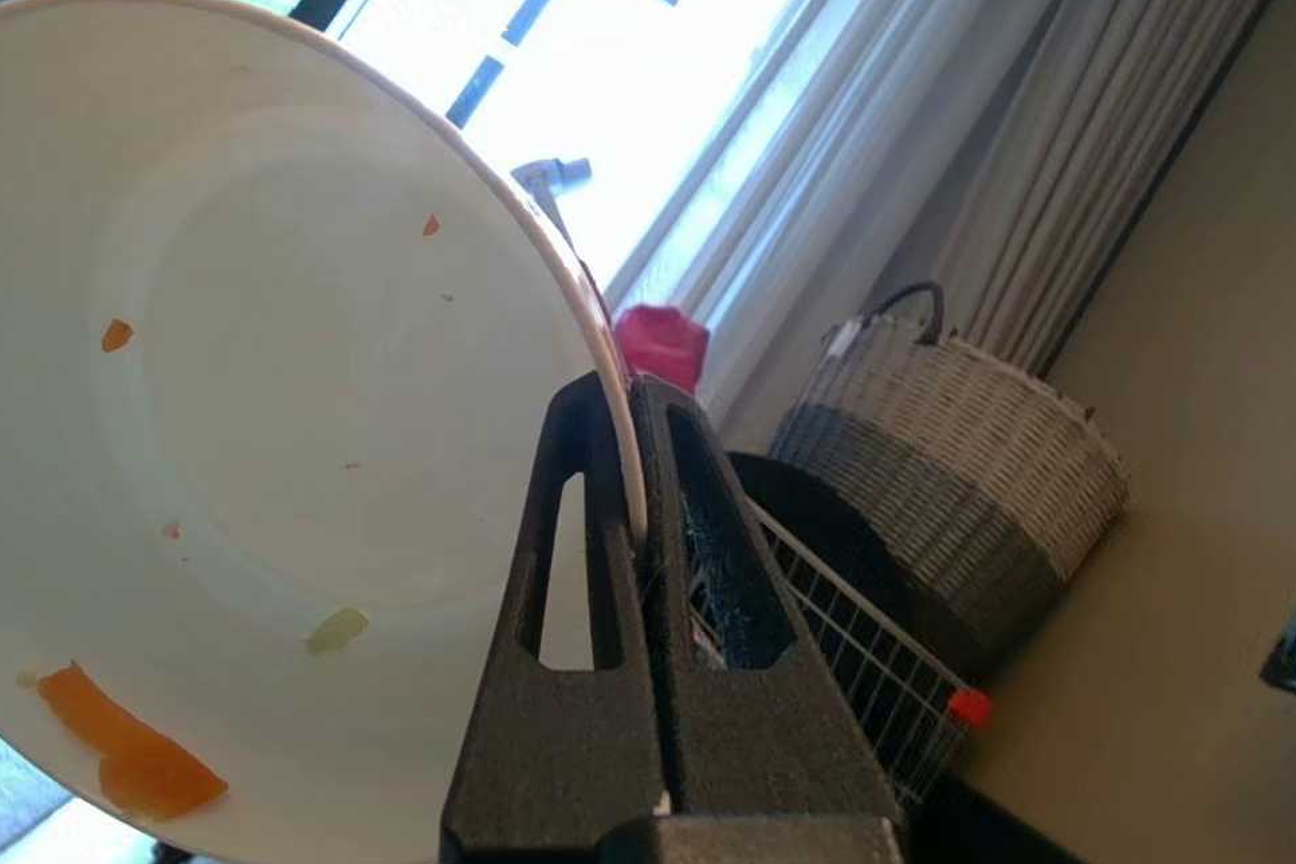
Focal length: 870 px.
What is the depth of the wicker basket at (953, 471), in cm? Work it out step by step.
True size ≈ 38.4 cm
Opposite edges: (830, 339), (1064, 589)
Apparent size = √((1064 − 830)² + (589 − 339)²) = 342 px
Distance from the camera = focal length × true size ÷ apparent size = 870 × 38.4 ÷ 342 = 97.7 cm
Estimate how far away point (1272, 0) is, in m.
1.303
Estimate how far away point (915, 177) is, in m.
1.287
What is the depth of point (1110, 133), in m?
1.271
